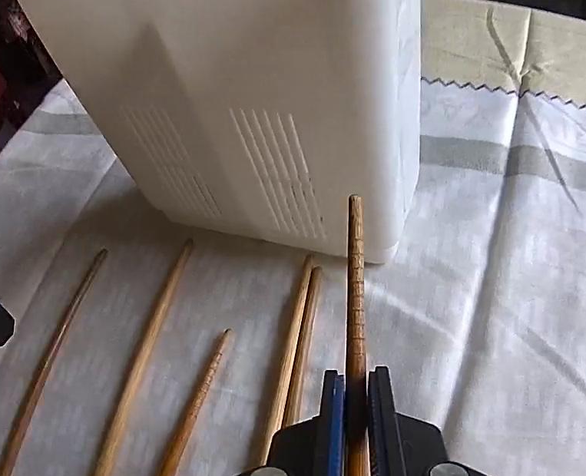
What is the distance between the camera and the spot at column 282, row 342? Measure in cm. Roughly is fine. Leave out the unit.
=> 21
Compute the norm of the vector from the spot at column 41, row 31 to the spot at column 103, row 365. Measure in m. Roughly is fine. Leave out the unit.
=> 0.16
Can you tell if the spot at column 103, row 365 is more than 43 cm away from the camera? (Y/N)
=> N
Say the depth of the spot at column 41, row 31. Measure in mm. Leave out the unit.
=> 150
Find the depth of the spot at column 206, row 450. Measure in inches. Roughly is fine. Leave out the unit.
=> 7
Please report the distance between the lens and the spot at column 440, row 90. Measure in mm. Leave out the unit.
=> 281
